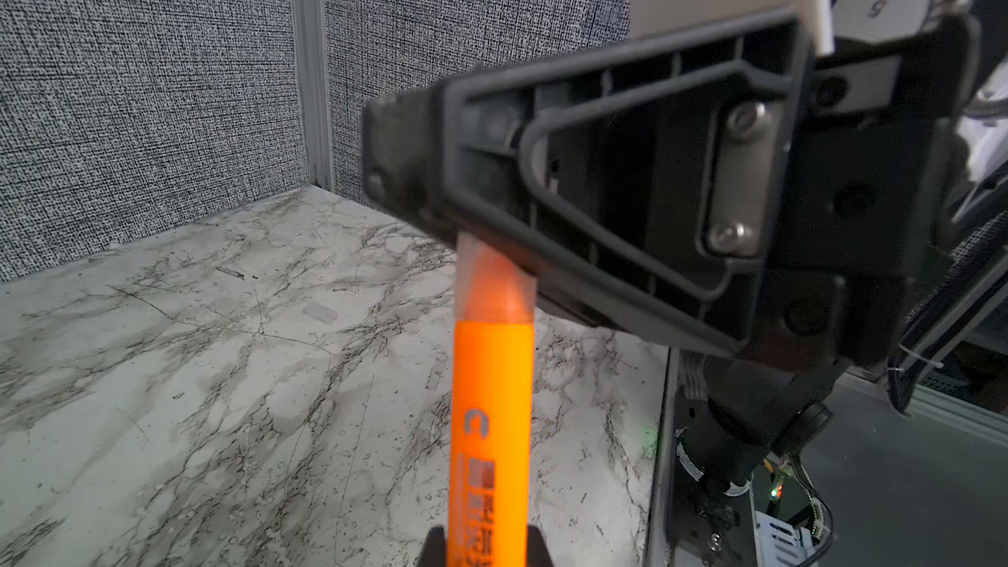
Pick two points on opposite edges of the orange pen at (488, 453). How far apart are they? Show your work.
Actual size ≈ 1.5 cm
Opposite edges: (450, 453), (530, 455)
Apparent size = √((530 - 450)² + (455 - 453)²) = 80 px
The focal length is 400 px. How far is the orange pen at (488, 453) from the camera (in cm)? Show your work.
Depth = focal length · actual size / apparent size = 400 · 1.5 / 80 = 7.5 cm
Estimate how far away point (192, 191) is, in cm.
63.1
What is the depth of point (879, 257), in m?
0.083
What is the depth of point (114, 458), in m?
0.311
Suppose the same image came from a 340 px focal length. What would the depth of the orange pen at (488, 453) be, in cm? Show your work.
Depth = focal length · actual size / apparent size = 340 · 1.5 / 80 = 6.4 cm
